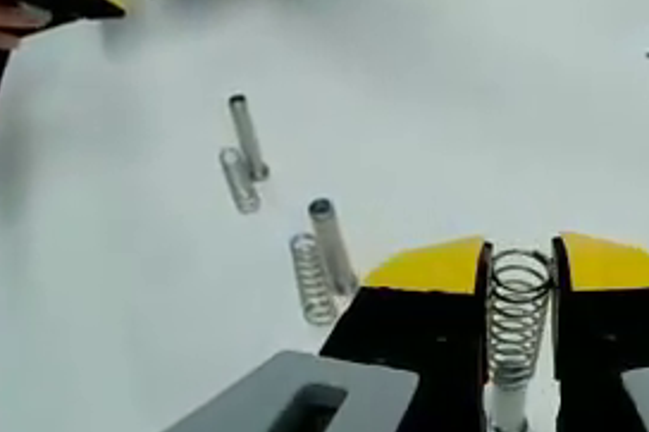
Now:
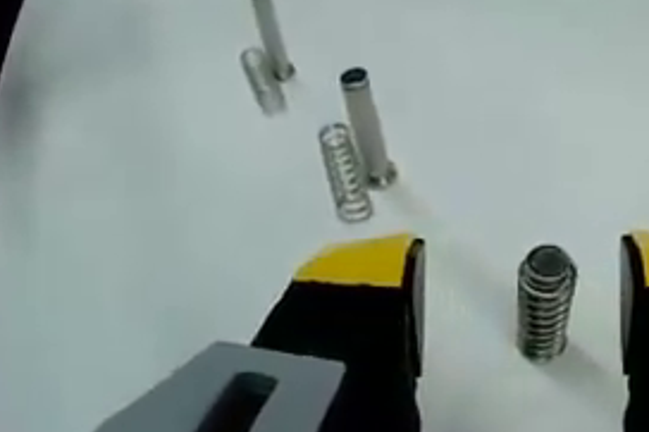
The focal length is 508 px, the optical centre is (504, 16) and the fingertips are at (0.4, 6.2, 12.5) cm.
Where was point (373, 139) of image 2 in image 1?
[338, 255]
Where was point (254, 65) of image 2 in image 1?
[231, 163]
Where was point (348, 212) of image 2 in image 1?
[315, 315]
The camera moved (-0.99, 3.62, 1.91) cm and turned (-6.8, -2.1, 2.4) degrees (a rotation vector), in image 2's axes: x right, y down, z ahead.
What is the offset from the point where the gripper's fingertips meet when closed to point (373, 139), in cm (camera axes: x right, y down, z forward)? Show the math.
Same point in image 1: (338, 255)
Lens distortion: too large to triangulate
Depth ≈ 20.5 cm
Right of the camera ≈ -5.5 cm
Down from the camera ≈ 5.2 cm
From the fingertips = (right, down, depth) − fingertips = (-5.5, 5.2, 20.5) − (0.4, 6.2, 12.5) = (-5.9, -1.0, 8.0) cm
Between the fingers? no
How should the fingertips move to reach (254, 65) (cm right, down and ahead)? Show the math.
Same point in image 1: (231, 163)
Lens distortion: too large to triangulate
Depth ≈ 28.2 cm
Right of the camera ≈ -15.3 cm
Down from the camera ≈ 3.0 cm
From the fingertips = (right, down, depth) − fingertips = (-15.3, 3.0, 28.2) − (0.4, 6.2, 12.5) = (-15.7, -3.2, 15.7) cm
Between the fingers? no
